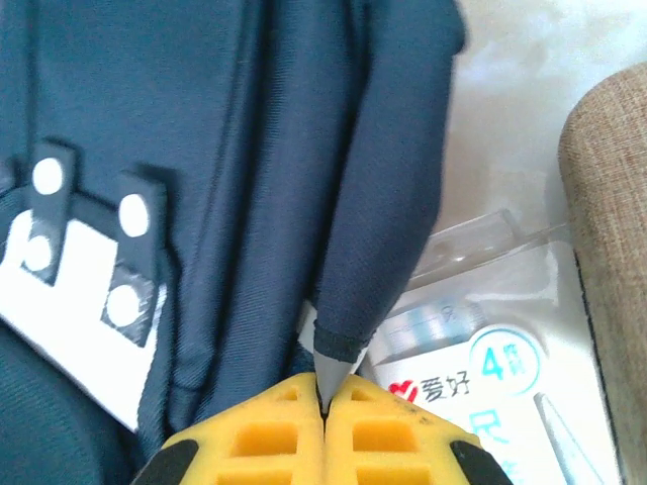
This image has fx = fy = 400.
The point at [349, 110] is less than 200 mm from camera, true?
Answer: yes
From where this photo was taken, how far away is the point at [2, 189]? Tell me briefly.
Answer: About 183 mm from the camera.
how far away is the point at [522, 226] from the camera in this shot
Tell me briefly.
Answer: 127 mm from the camera.
